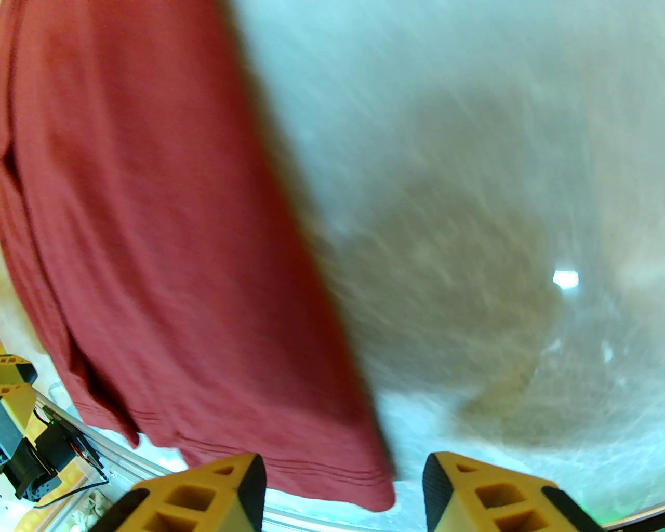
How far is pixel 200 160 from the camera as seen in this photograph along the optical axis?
0.274 ft

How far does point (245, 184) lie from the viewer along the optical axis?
0.270 feet

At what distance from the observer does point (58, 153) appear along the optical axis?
10.4 centimetres

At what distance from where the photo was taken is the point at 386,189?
0.074 meters

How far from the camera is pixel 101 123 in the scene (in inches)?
3.46

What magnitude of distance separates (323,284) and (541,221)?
0.182ft

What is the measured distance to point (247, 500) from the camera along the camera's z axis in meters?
0.072

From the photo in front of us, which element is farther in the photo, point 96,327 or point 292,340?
point 96,327

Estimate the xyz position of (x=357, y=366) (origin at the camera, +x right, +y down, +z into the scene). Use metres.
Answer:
(0.006, 0.023, 0.098)

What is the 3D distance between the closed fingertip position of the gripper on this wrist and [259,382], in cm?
3.6

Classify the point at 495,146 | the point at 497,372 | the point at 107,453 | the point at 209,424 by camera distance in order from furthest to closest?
1. the point at 107,453
2. the point at 209,424
3. the point at 497,372
4. the point at 495,146

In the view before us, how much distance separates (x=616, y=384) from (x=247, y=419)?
0.406 ft

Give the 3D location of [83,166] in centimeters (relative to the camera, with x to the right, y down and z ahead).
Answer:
(-9.9, -4.6, 10.2)

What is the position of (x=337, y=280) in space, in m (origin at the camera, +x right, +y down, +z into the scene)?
(0.001, -0.001, 0.088)

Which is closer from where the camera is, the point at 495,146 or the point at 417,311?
the point at 495,146

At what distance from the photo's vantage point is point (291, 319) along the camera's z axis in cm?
9.4

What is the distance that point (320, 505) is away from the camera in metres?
0.144

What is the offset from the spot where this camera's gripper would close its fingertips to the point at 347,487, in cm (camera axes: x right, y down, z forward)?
(0.3, 2.7, 2.4)

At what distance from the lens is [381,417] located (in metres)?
0.103

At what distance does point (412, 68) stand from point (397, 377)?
7.8 cm

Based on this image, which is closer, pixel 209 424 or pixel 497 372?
pixel 497 372

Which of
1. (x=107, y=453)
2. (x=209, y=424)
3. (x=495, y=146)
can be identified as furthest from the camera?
(x=107, y=453)

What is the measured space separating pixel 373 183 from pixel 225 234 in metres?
0.042

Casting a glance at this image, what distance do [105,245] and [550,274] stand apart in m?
0.144

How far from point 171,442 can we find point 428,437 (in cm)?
13.2

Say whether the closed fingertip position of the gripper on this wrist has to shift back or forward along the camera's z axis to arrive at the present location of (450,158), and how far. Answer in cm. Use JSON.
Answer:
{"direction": "back", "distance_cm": 2.3}

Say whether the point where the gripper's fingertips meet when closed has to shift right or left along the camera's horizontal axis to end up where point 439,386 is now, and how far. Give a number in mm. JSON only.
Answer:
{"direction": "right", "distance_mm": 27}
